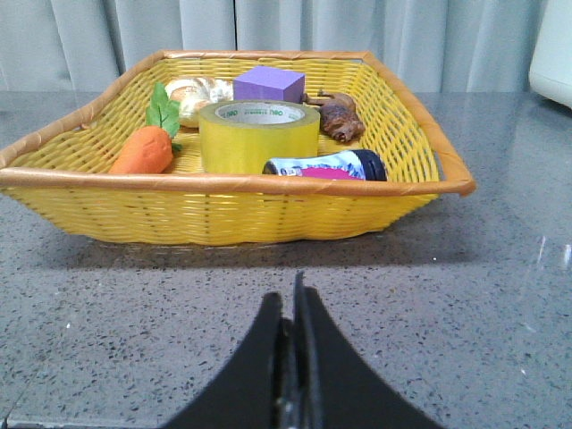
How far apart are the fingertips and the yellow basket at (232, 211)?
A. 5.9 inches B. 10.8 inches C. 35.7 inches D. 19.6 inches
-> A
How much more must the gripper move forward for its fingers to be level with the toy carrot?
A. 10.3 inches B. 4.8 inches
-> A
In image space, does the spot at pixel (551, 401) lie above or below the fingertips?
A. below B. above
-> A
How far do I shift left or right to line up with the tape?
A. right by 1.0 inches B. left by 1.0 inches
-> B
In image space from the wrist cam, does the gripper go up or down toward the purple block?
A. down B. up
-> B
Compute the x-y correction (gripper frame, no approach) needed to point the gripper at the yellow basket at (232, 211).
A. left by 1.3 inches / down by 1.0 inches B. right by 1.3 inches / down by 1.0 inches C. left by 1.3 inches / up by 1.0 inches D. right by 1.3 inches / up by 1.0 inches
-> A
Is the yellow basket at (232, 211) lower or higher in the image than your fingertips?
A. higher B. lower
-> A
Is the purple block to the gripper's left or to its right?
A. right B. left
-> B
